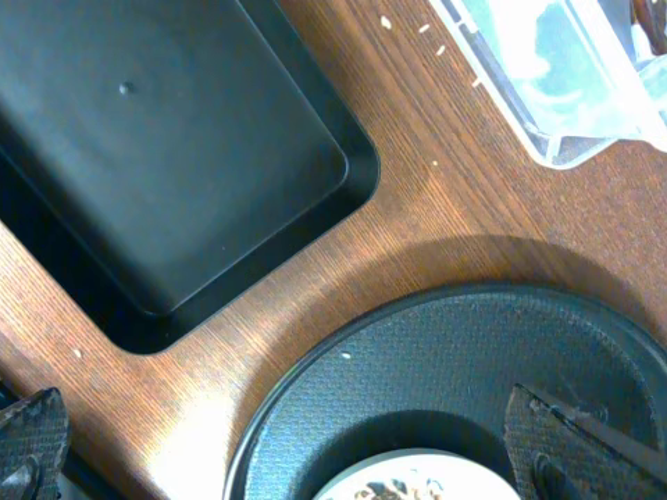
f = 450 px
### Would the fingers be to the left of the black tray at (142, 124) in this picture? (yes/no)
No

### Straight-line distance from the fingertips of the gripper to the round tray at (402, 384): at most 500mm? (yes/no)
Yes

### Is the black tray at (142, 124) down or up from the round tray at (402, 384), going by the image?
Up

